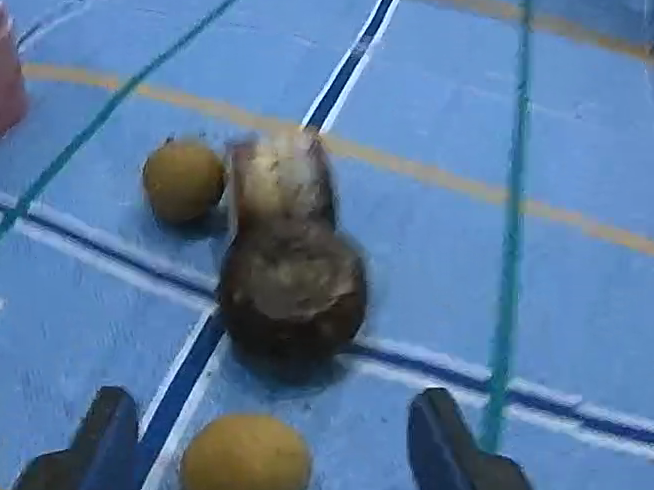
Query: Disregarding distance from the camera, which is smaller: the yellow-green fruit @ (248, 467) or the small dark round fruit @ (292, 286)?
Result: yellow-green fruit
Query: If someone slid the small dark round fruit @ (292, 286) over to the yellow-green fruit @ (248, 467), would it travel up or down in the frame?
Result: down
